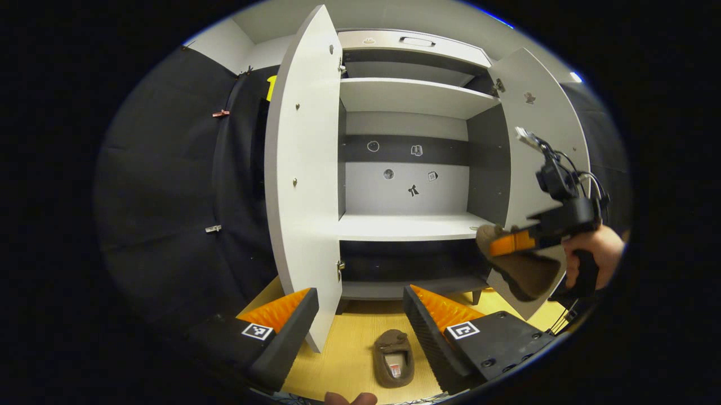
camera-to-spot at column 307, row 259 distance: 221 mm
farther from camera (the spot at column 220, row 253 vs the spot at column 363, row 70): the spot at column 220, row 253
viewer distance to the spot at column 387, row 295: 422 mm
